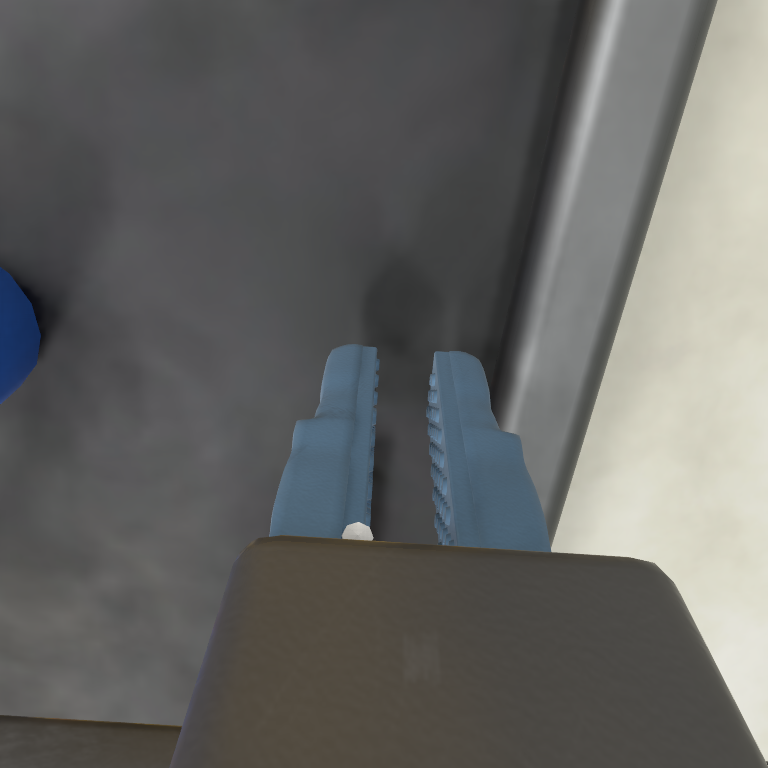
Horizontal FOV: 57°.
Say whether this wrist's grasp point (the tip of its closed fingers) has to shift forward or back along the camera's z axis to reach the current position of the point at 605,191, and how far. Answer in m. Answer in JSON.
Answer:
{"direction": "back", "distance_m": 0.018}

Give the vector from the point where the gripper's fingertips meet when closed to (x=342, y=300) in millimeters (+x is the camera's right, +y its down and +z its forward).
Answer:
(-15, -20, 7)

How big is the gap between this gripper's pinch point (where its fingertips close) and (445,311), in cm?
2.1

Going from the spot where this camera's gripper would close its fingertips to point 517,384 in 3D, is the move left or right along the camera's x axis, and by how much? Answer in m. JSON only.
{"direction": "right", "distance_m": 0.028}

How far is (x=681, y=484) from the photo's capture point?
1203mm

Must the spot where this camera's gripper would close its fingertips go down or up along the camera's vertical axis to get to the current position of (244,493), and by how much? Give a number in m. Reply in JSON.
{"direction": "down", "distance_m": 0.032}

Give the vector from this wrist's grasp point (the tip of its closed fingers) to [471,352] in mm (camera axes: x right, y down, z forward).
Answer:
(18, -7, 12)

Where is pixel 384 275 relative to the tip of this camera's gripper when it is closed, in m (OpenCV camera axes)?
(-0.004, -0.026, 0.004)

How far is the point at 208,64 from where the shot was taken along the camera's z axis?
0.152 metres

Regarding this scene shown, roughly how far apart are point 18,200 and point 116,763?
0.481 feet

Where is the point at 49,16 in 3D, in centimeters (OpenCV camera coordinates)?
(-7.1, -7.7, 14.9)

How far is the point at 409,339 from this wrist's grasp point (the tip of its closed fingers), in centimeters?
1.5

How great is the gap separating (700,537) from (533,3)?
1274mm

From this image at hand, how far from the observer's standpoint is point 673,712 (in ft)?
0.126

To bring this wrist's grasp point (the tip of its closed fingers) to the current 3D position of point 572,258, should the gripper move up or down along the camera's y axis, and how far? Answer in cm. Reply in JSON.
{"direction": "up", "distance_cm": 2.7}

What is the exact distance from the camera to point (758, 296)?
3.458ft

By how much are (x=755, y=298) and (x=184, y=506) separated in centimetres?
106.2

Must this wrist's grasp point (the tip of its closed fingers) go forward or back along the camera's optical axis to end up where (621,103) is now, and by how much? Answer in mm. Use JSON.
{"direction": "back", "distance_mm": 26}

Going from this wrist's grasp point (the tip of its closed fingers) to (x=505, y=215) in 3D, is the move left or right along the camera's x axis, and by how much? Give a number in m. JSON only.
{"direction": "right", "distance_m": 0.024}

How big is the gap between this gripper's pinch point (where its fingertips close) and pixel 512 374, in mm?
27
